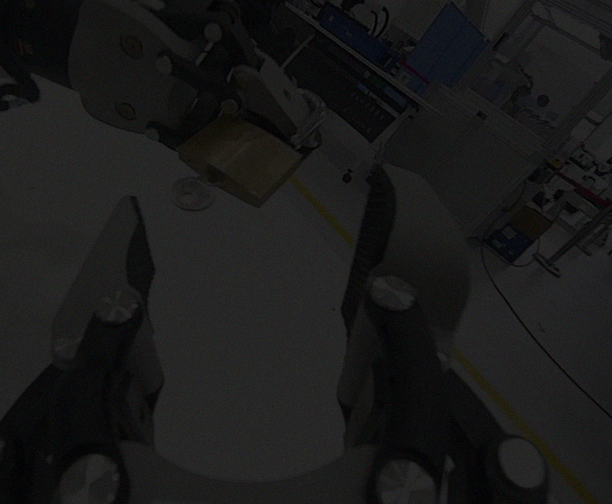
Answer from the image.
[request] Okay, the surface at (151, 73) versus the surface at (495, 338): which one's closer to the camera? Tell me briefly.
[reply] The nearer one is the surface at (151, 73).
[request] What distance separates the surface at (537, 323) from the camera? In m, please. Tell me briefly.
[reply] Close to 3.25 meters.
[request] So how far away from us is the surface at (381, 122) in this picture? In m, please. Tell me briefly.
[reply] 3.11 meters.
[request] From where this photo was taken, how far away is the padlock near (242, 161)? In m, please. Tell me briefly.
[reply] I'd estimate 0.19 meters.
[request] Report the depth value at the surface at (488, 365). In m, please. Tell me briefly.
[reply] 2.37 meters or so.
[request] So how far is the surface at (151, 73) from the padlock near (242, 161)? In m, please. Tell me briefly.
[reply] Around 0.06 meters.
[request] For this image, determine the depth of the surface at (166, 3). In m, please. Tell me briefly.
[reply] Roughly 0.18 meters from the viewpoint.
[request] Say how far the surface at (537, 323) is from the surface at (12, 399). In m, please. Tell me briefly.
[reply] Around 3.52 meters.
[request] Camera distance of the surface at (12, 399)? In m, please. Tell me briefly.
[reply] It's 0.24 meters away.
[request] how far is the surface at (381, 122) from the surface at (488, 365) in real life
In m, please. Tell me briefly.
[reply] I get 1.72 meters.
